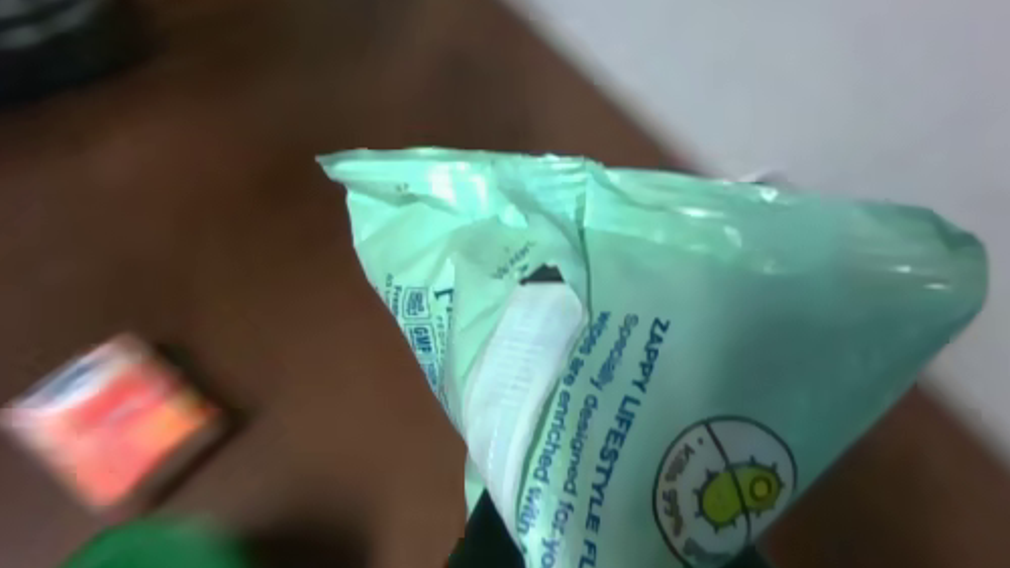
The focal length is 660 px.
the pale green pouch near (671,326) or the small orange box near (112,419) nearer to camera The pale green pouch.
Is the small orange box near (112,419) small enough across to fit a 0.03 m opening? No.
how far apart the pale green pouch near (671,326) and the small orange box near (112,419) Roughly 344 mm.
